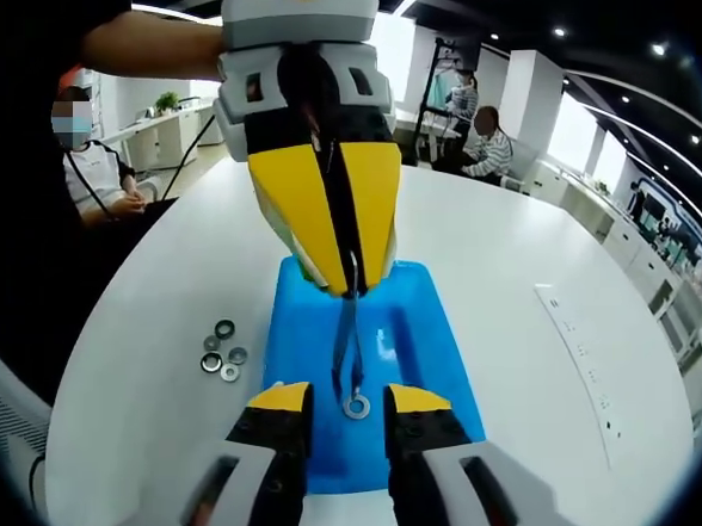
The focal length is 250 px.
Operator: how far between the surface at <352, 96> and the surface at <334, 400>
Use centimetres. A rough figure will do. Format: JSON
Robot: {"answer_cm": 18}
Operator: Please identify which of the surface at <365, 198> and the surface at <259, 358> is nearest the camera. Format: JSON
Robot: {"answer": "surface at <365, 198>"}
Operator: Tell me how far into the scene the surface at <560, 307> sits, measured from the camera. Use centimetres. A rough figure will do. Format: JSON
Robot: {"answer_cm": 27}
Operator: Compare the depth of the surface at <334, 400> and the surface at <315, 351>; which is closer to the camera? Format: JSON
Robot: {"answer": "surface at <334, 400>"}
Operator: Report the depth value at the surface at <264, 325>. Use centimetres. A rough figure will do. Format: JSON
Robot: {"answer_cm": 21}
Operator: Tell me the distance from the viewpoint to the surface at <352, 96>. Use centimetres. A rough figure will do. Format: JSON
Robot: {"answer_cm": 9}
